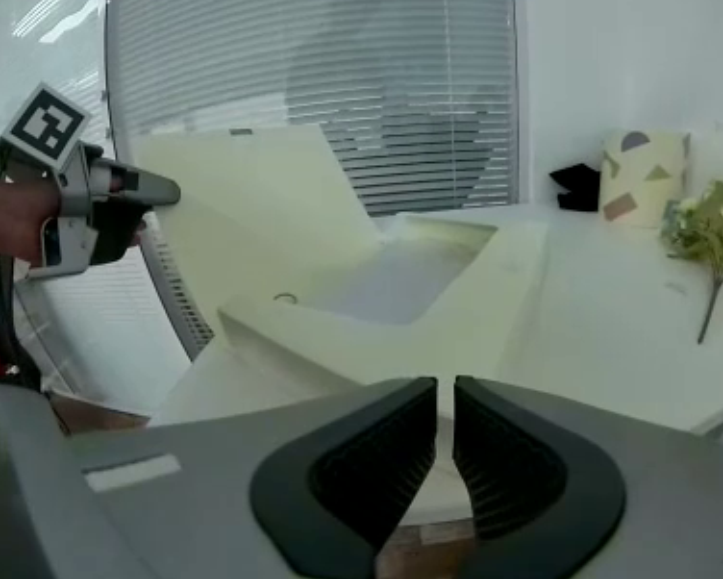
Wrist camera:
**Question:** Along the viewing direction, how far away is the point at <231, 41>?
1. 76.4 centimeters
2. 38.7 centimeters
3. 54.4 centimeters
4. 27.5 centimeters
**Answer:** 3. 54.4 centimeters

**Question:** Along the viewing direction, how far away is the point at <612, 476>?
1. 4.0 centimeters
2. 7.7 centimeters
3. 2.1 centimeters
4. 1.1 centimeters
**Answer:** 1. 4.0 centimeters

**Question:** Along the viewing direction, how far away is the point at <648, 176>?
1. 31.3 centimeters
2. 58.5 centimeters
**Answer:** 1. 31.3 centimeters

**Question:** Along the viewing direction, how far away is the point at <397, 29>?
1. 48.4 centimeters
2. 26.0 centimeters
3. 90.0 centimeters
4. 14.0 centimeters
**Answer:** 1. 48.4 centimeters

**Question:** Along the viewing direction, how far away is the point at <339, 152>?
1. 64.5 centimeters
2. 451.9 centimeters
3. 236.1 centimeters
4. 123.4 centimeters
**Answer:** 1. 64.5 centimeters

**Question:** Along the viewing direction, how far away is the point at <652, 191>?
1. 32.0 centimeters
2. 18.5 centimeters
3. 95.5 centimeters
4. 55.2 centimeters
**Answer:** 1. 32.0 centimeters

